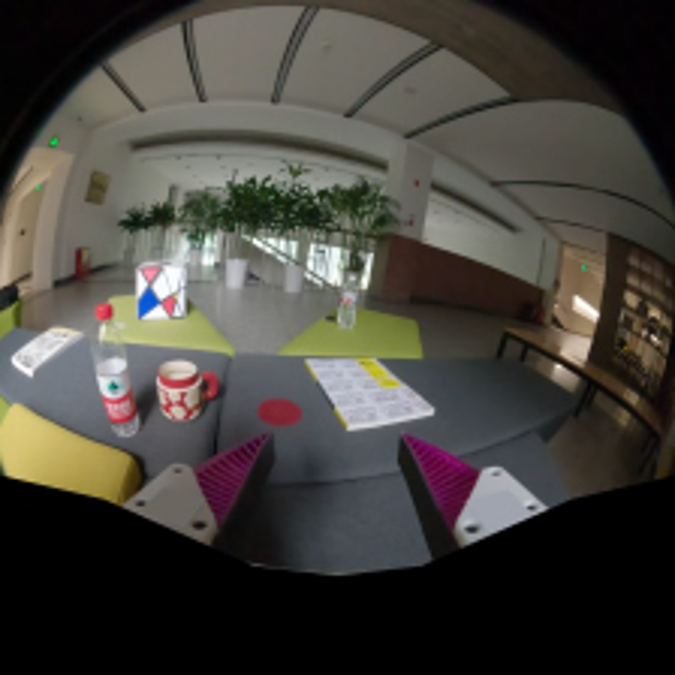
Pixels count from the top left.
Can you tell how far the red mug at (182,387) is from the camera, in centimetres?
39.1 cm
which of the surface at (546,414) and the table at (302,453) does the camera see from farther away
the surface at (546,414)
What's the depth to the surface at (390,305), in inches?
166.4 in
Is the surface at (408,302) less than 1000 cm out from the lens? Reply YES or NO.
YES
